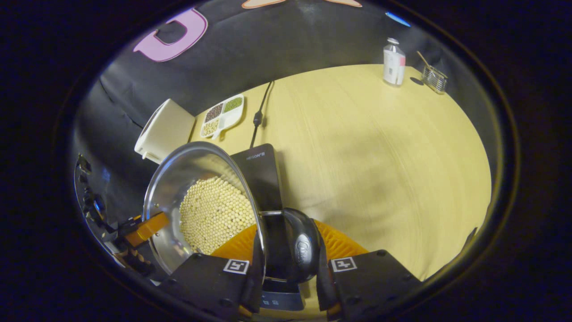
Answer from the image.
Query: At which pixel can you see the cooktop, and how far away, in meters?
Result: (x=264, y=174), 0.204 meters
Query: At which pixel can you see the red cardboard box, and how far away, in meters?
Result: Red cardboard box not visible.
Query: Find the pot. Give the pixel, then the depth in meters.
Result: (x=179, y=179), 0.209 meters
